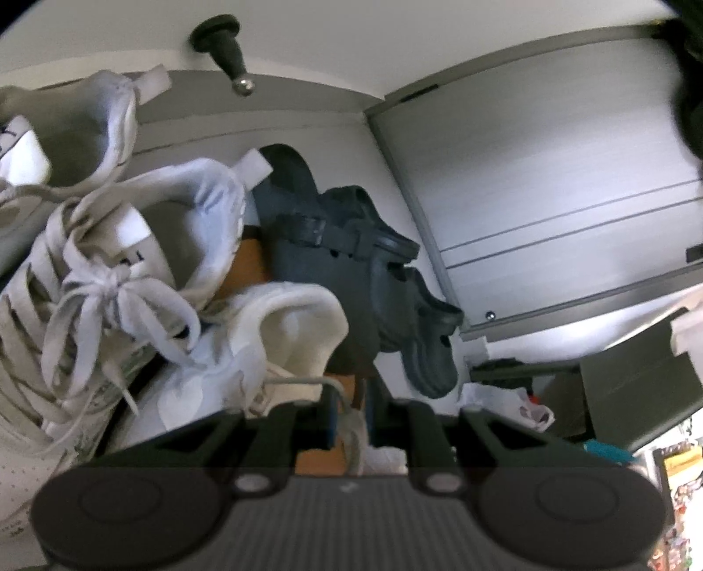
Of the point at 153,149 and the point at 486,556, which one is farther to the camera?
the point at 153,149

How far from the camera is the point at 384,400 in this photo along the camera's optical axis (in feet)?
0.348

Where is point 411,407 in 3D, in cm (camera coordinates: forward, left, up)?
(9.7, -1.9, -3.1)

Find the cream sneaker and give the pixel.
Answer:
(286, 334)

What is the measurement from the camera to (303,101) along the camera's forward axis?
1.461 feet

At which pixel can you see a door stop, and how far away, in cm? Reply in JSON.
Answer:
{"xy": [224, 44], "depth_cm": 17.0}

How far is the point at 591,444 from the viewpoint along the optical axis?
1.769ft

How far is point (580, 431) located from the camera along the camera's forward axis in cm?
99.2

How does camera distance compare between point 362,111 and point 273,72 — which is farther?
point 362,111

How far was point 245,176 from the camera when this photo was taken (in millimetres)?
178

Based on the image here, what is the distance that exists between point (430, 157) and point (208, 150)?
2.070ft

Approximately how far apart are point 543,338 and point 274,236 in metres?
0.912

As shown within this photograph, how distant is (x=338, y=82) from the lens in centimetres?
43.8

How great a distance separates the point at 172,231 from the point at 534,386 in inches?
44.47

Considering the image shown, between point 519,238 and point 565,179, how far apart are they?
0.695 ft

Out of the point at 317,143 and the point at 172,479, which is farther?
the point at 317,143

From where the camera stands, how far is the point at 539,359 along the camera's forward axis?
0.938 meters

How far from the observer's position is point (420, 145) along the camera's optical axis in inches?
29.84

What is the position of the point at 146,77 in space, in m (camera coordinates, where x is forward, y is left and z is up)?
(0.120, 0.114, 0.129)
